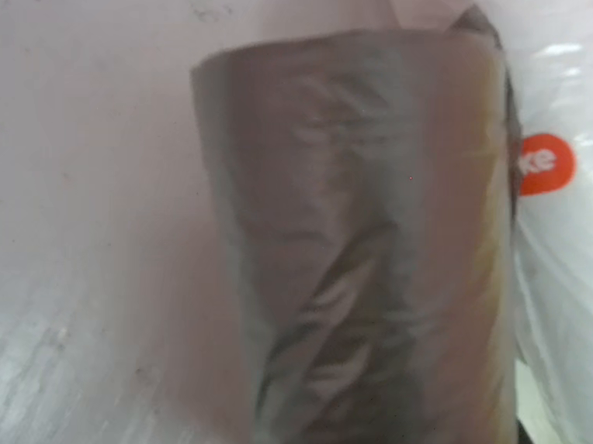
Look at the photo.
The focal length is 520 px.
Question: Determine whether the spot at pixel (144, 314) or the spot at pixel (521, 167) is closer to the camera.
Answer: The spot at pixel (521, 167).

Question: Determine whether the spot at pixel (175, 175) or the spot at pixel (501, 44) is closer to the camera.
Answer: The spot at pixel (501, 44).

Question: How far apart, point to point, are the spot at pixel (587, 442) and the spot at pixel (501, 44)? Report lengths in inches.
Answer: 3.0 inches.

Question: Work out how far the spot at pixel (521, 167) is from the spot at pixel (151, 56). Report lengths in inches.
Answer: 2.8 inches.

Question: Distance from the spot at pixel (99, 69) to the spot at pixel (144, 314)? Report lengths in inches.
Answer: 1.8 inches.

